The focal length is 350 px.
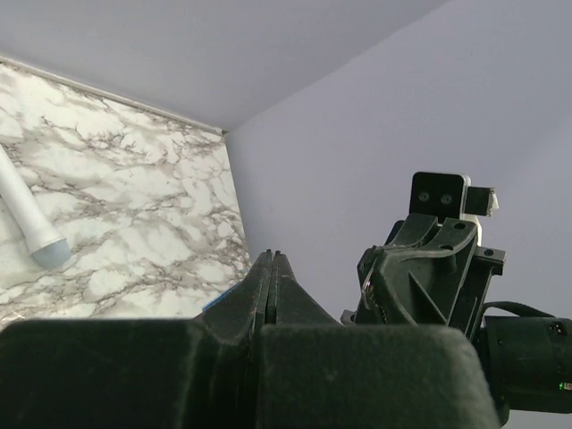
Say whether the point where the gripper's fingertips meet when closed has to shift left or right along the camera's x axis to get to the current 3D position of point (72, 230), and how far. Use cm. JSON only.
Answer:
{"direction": "left", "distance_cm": 35.0}

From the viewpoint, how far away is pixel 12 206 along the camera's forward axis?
0.492 m

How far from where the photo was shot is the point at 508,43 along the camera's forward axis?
657mm

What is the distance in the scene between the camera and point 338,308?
32.69 inches

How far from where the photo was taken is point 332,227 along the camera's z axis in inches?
33.38

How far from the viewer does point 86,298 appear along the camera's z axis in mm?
559

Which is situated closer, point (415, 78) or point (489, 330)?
point (489, 330)

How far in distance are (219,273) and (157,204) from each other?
0.698ft

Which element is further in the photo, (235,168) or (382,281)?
(235,168)

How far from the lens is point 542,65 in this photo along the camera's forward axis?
2.059 ft

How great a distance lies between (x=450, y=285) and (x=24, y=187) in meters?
0.570

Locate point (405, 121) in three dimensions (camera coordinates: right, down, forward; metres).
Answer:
(0.255, -0.211, 0.762)

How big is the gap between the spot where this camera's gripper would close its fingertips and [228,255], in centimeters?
73.2

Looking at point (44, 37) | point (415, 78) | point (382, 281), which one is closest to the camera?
point (382, 281)

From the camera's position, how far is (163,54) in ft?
2.175

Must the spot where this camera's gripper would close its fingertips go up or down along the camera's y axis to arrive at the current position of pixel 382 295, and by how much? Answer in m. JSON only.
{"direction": "down", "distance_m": 0.019}

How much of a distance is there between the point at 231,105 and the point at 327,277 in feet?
1.639

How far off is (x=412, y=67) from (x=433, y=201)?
0.584m

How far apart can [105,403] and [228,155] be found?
1026 mm

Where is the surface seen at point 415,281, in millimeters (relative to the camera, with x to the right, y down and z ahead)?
(70, 34, 192)

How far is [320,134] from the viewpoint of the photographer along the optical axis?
875 millimetres

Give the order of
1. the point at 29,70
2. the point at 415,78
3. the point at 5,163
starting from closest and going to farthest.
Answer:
the point at 5,163, the point at 29,70, the point at 415,78

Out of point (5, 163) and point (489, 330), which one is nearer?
point (489, 330)

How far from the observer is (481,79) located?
681 millimetres

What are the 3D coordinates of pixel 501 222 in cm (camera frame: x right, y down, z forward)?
(40.2, 0.6, 65.4)

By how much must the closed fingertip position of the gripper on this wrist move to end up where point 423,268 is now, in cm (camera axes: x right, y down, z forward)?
(8.6, 1.1, 5.7)

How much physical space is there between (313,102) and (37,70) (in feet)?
1.898
